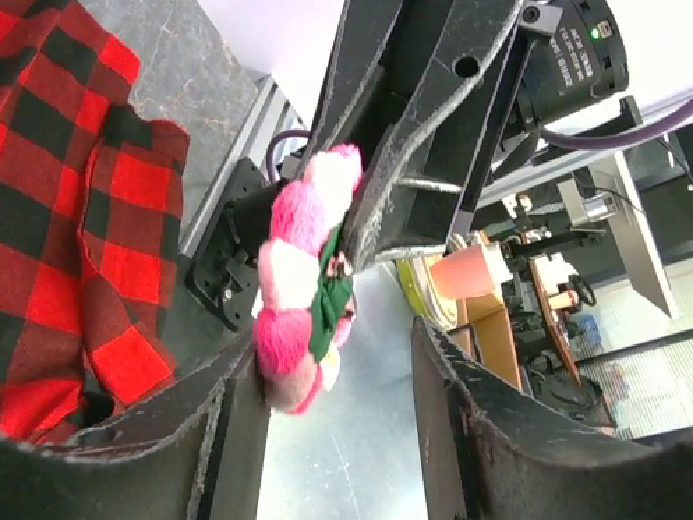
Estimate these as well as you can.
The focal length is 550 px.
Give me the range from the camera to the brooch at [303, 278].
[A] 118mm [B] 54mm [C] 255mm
A
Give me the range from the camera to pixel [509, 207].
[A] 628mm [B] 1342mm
B
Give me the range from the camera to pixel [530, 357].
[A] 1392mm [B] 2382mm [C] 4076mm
C
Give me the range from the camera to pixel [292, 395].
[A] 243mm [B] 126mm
B
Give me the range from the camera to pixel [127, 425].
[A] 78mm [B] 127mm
A
